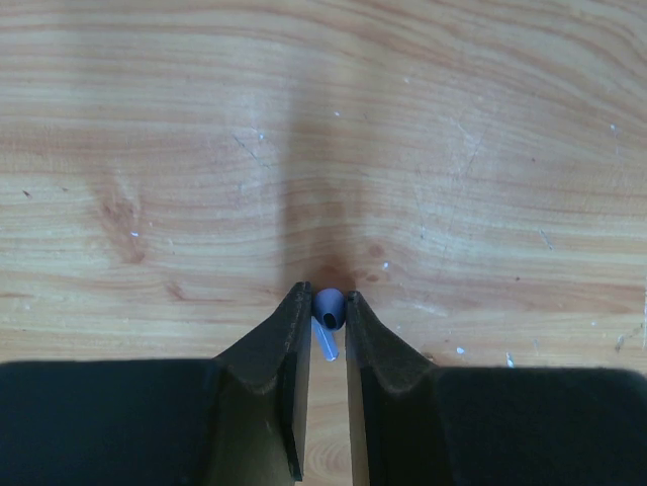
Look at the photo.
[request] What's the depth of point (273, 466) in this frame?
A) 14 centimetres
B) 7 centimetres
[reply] B)
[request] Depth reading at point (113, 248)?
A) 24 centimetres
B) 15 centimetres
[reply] B)
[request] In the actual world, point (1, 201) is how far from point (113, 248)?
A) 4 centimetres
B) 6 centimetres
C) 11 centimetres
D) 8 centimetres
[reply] A)
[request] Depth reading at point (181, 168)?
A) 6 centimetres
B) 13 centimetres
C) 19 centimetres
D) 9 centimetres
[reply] B)
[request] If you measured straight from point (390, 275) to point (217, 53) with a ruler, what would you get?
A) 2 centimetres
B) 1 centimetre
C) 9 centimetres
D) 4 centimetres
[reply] C)
